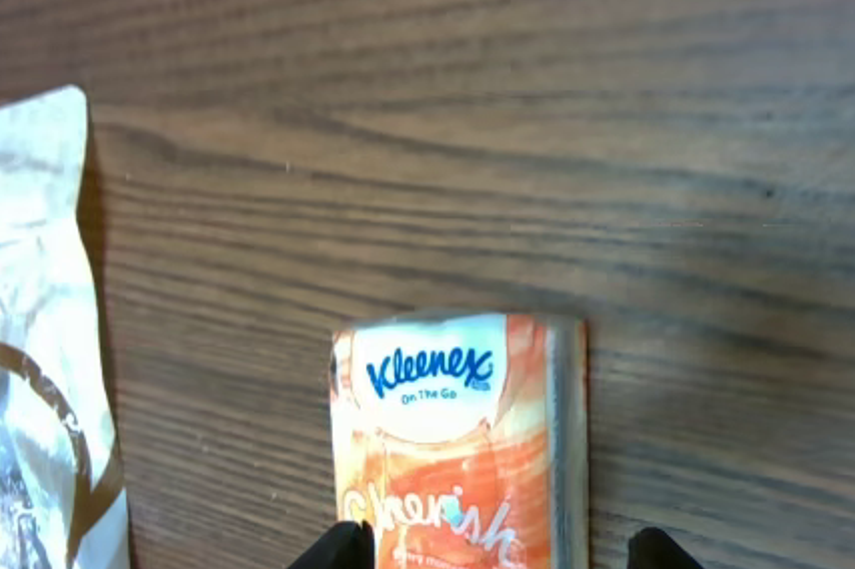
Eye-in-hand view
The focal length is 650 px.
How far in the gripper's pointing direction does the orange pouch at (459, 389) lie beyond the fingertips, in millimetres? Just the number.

42

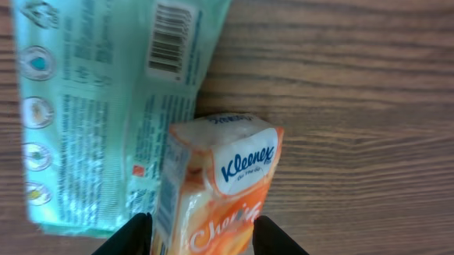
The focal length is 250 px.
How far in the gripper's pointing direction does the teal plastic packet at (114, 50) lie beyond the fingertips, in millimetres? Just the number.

29

